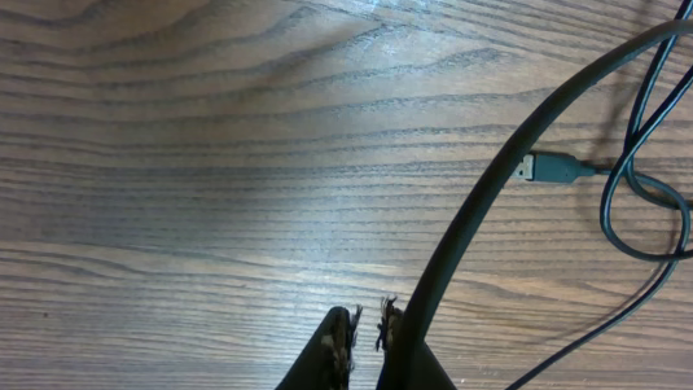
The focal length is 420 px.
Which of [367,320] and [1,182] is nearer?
[1,182]

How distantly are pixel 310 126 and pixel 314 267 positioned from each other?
0.075 meters

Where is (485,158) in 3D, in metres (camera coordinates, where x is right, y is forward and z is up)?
(0.069, 0.204, 0.018)

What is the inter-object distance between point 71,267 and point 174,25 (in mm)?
124

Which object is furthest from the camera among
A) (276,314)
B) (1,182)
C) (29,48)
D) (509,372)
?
(509,372)

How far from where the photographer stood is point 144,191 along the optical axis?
0.193m

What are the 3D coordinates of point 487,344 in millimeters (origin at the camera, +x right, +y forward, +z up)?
(89, 261, -94)

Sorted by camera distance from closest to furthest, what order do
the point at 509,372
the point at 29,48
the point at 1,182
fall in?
the point at 29,48, the point at 1,182, the point at 509,372

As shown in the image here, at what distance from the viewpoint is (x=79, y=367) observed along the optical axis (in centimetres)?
23.2

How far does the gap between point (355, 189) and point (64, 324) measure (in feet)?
0.524

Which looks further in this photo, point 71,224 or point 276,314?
point 276,314

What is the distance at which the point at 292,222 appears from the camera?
20.8 cm

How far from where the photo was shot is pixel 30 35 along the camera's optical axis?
0.162 metres

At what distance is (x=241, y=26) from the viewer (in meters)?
0.167

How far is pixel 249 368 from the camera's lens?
0.807 ft

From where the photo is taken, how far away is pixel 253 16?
16.6 cm

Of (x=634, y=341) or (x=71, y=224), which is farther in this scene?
(x=634, y=341)

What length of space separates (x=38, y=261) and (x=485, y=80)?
221 mm

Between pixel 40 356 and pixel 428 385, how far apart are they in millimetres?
241

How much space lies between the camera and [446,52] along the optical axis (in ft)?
0.587

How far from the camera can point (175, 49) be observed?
0.169 m

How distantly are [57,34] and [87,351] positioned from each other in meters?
0.158

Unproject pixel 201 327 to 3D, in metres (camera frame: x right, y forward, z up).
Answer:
(-0.076, 0.230, -0.070)
